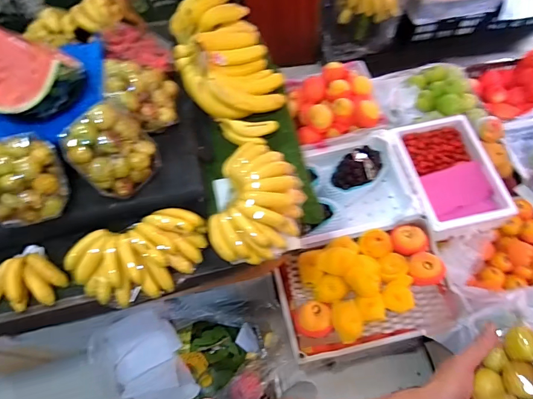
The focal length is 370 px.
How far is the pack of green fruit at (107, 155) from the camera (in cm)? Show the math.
Edge pixels: (79, 118), (145, 183)
Physical size: about 17.3 cm
Apparent size = sqrt((145 - 79)^2 + (183 - 118)^2) = 93 px
Depth = focal length * physical size / apparent size = 370 * 17.3 / 93 = 68.8 cm
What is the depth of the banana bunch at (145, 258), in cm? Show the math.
Edge pixels: (66, 272), (207, 227)
Physical size: about 28.1 cm
Apparent size = sqrt((207 - 66)^2 + (272 - 227)^2) = 148 px
Depth = focal length * physical size / apparent size = 370 * 28.1 / 148 = 70.2 cm
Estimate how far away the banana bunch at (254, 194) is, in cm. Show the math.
Edge pixels: (258, 139), (258, 265)
Physical size: about 25.6 cm
Apparent size = 265 - 139 = 126 px
Depth = focal length * physical size / apparent size = 370 * 25.6 / 126 = 75.2 cm
